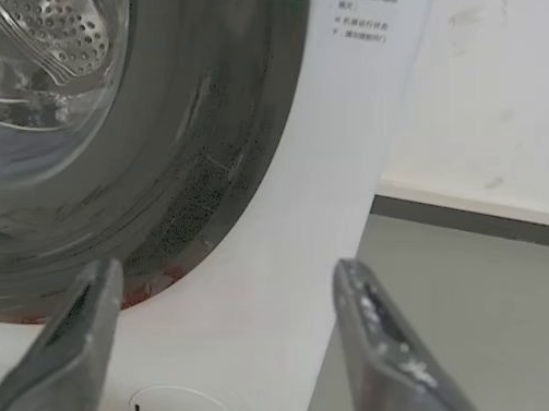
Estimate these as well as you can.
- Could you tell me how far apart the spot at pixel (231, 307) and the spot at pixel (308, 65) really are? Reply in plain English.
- Somewhere around 0.211 m.
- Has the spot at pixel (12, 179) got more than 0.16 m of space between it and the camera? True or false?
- True.
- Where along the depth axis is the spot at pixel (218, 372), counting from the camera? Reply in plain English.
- Maybe 0.489 m.
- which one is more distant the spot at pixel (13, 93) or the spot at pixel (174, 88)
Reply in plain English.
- The spot at pixel (13, 93) sits farther back.
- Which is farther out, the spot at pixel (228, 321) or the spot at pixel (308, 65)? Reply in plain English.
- Looks like the spot at pixel (228, 321).
